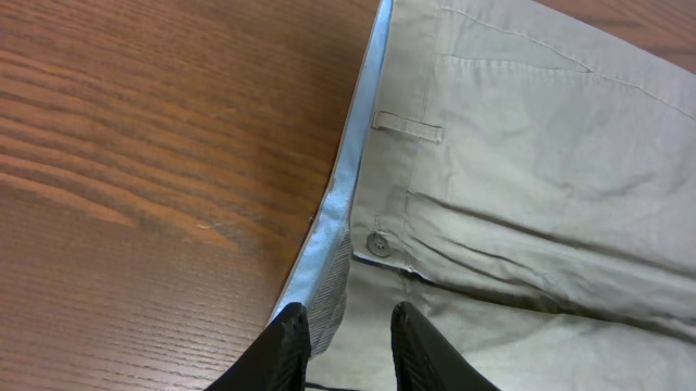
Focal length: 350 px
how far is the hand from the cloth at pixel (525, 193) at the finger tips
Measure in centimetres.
Approximately 22.0 cm.
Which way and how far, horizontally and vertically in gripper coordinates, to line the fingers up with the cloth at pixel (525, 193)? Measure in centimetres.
It's 13.3 cm right and 4.4 cm down in the gripper's frame.
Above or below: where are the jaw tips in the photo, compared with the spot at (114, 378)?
In the photo, the jaw tips are above the spot at (114, 378).
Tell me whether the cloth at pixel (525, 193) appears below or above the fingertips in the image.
The cloth at pixel (525, 193) appears above the fingertips in the image.
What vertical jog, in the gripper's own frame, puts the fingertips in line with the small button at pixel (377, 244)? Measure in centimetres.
It's 5.8 cm down.
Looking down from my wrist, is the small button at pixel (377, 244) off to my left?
No
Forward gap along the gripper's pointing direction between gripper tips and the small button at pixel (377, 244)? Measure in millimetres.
123 mm in the pointing direction.
